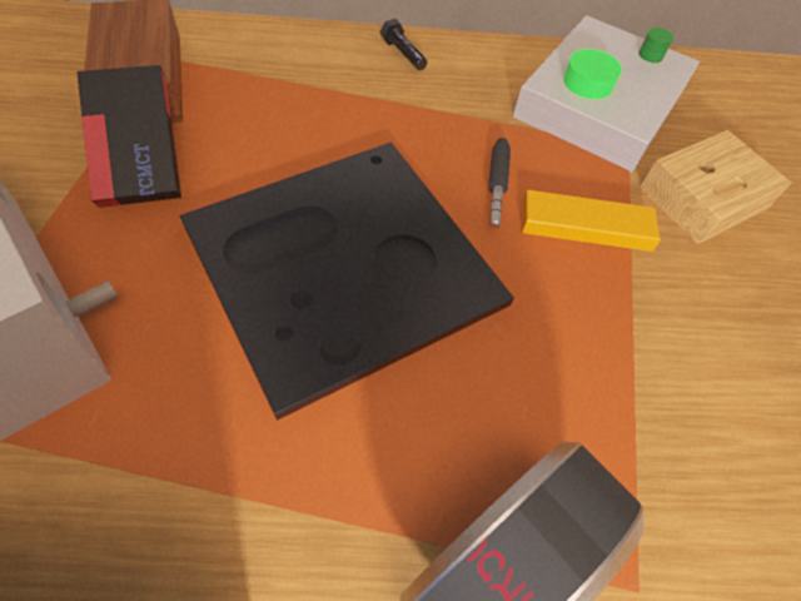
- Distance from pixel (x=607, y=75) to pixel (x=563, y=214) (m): 0.104
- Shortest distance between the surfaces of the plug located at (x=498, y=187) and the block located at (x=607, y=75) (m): 0.034
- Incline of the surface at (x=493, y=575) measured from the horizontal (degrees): 26
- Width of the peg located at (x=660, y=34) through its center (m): 0.017
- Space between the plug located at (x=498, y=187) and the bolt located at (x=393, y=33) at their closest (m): 0.087
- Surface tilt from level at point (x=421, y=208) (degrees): 0
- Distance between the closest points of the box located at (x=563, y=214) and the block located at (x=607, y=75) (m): 0.040
